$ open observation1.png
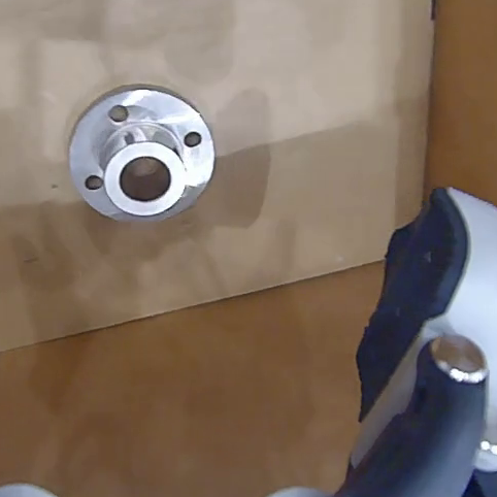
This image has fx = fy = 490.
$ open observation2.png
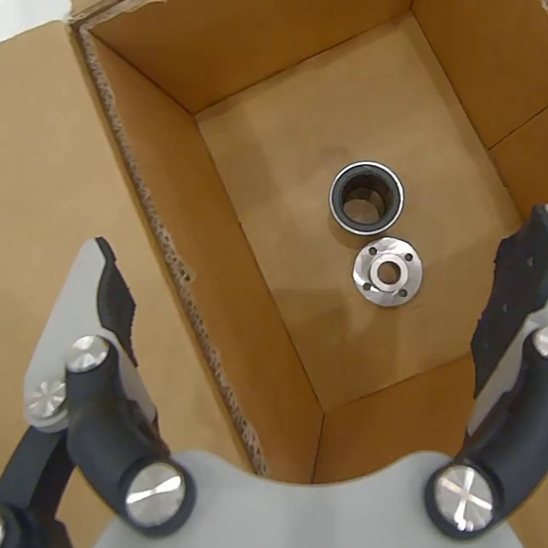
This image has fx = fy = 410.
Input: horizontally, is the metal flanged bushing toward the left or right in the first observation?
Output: Left
